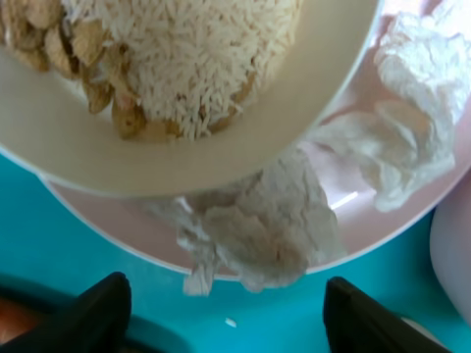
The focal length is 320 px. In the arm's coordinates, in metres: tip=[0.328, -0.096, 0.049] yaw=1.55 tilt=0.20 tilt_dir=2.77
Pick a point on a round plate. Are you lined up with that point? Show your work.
Round plate: pixel (143, 235)
Spot straight below the gripper: (223, 269)
Gap right in the image ≈ -0.031 m
Gap up in the image ≈ 0.001 m
Image right, in the arm's axes = (cos(yaw), sin(yaw)) = (cos(1.55), sin(1.55)) = (0.021, 1.000)
Image up, in the arm's axes = (-sin(yaw), cos(yaw)) = (-1.000, 0.021)
Move = gap right × image right + gap up × image up = -0.031 × (0.021, 1.000) + 0.001 × (-1.000, 0.021) = (-0.002, -0.031) m
Goal = tip + move = (0.328, -0.096) + (-0.002, -0.031) = (0.326, -0.127) m
Distance to move = √((-0.002)² + (-0.031)²) = 0.031 m
Lined up (within 0.02 m)? 0.031 ≥ 0.02, so no
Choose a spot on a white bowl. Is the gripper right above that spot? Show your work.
White bowl: pixel (15, 104)
Spot straight below the gripper: (223, 269)
Gap right in the image ≈ -0.061 m
Gap up in the image ≈ 0.053 m
Image right, in the arm's axes = (cos(yaw), sin(yaw)) = (cos(1.55), sin(1.55)) = (0.021, 1.000)
Image up, in the arm's axes = (-sin(yaw), cos(yaw)) = (-1.000, 0.021)
Move = gap right × image right + gap up × image up = -0.061 × (0.021, 1.000) + 0.053 × (-1.000, 0.021) = (-0.054, -0.060) m
Goal = tip + move = (0.328, -0.096) + (-0.054, -0.060) = (0.274, -0.156) m
Distance to move = √((-0.054)² + (-0.060)²) = 0.081 m
Lined up (within 0.02 m)? 0.081 ≥ 0.02, so no
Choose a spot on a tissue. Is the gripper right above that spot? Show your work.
Tissue: pixel (396, 138)
Spot straight below the gripper: (223, 269)
Gap right in the image ≈ 0.064 m
Gap up in the image ≈ 0.040 m
Image right, in the arm's axes = (cos(yaw), sin(yaw)) = (cos(1.55), sin(1.55)) = (0.021, 1.000)
Image up, in the arm's axes = (-sin(yaw), cos(yaw)) = (-1.000, 0.021)
Move = gap right × image right + gap up × image up = 0.064 × (0.021, 1.000) + 0.040 × (-1.000, 0.021) = (-0.039, 0.065) m
Goal = tip + move = (0.328, -0.096) + (-0.039, 0.065) = (0.289, -0.031) m
Distance to move = √((-0.039)² + 0.065²) = 0.076 m
Lined up (within 0.02 m)? 0.076 ≥ 0.02, so no
